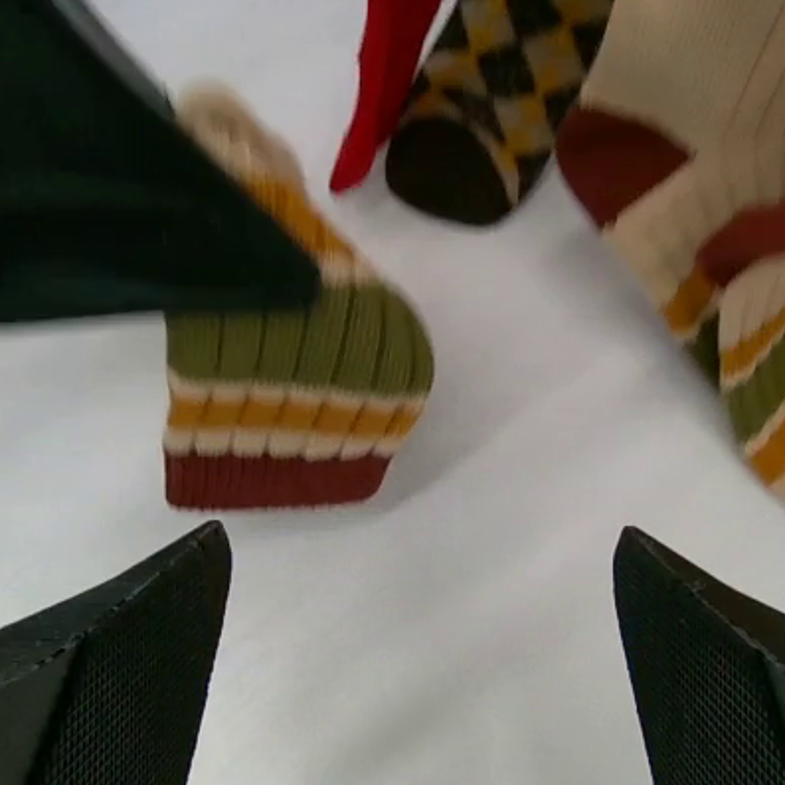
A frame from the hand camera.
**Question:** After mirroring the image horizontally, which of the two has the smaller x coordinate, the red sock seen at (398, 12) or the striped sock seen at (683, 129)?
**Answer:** the striped sock

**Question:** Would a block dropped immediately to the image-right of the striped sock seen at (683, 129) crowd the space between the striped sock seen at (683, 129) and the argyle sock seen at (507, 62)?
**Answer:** no

